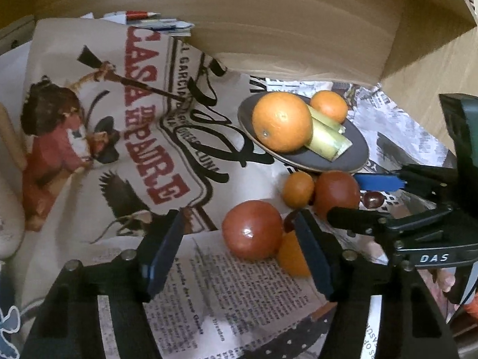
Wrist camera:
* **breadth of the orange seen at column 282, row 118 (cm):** 6
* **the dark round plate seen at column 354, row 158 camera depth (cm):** 25
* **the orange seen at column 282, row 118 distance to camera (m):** 0.19
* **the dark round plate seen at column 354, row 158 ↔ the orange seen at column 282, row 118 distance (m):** 0.13
